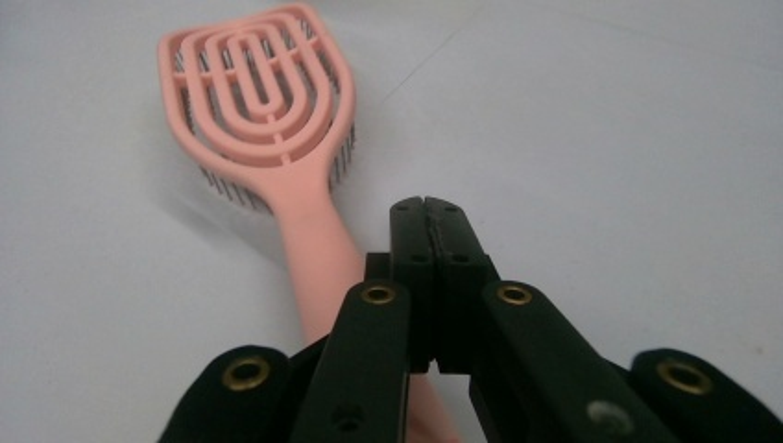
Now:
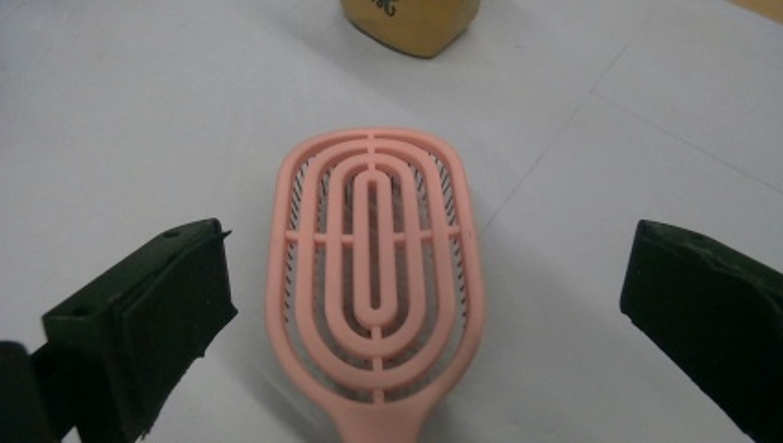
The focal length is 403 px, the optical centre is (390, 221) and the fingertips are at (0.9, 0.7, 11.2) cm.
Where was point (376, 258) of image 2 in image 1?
[258, 77]
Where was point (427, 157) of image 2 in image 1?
[288, 16]
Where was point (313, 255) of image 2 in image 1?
[203, 87]
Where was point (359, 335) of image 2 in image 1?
[257, 123]
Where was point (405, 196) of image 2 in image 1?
[272, 40]
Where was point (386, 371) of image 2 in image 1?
[287, 140]
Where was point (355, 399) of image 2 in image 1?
[266, 166]
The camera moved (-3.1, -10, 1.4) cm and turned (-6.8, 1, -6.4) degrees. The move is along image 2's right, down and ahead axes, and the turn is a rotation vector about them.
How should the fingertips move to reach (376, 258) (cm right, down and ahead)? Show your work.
In image 1: (258, 77)
Lens distortion: small
With the camera's turn undone = (258, 77) rotated by (6.8, -1, 6.4) degrees = (263, 4)
Shift in y = 4 - 258 = -254 px
Pixels from centre = 4 - 221 = -217 px
Depth = (focal length × move down - pixels from centre × move ahead) / shift = (403 × (-10) - (-217) × 1.4) / (-254) = (-4030 - (-303.8)) / (-254) = -3726.2 / (-254) = 14.7 cm
Right of the camera = (x - centre x) × depth / focal length = (376 - 390) × 14.7 / 403 = -0.5 cm
Down from the camera = (y - centre y) × depth / focal length = (258 - 221) × 14.7 / 403 = 1.3 cm
From the fingertips = (right, down, depth) - fingertips = (-0.5, 1.3, 14.7) - (0.9, 0.7, 11.2) = (-1.4, 0.6, 3.5) cm
Between the fingers? no
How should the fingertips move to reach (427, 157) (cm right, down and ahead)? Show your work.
In image 1: (288, 16)
Lens distortion: small
With the camera's turn undone = (288, 16) rotated by (6.8, -1, 6.4) degrees = (301, -61)
Shift in y = -61 - 157 = -218 px
Pixels from centre = -61 - 221 = -282 px
Depth = (focal length × move down - pixels from centre × move ahead) / shift = (403 × (-10) - (-282) × 1.4) / (-218) = (-4030 - (-394.8)) / (-218) = -3635.2 / (-218) = 16.7 cm
Right of the camera = (x - centre x) × depth / focal length = (427 - 390) × 16.7 / 403 = 1.5 cm
Down from the camera = (y - centre y) × depth / focal length = (157 - 221) × 16.7 / 403 = -2.7 cm
From the fingertips = (right, down, depth) - fingertips = (1.5, -2.7, 16.7) - (0.9, 0.7, 11.2) = (0.6, -3.4, 5.5) cm
Between the fingers? no
